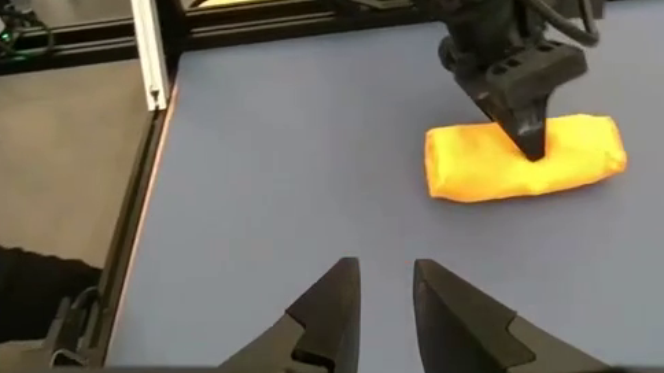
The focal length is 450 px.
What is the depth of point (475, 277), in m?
0.343
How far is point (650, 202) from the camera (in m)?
0.375
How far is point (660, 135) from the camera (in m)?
0.427
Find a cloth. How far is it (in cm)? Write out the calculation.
Position in the image: (478, 166)
Edges: (425, 167), (623, 150)
Span in pixels = √((623 − 425)² + (167 − 150)²) = 199 px
Physical span ≈ 16.5 cm
Depth = focal length × physical span / span in pixels = 450 × 16.5 / 199 = 37.3 cm
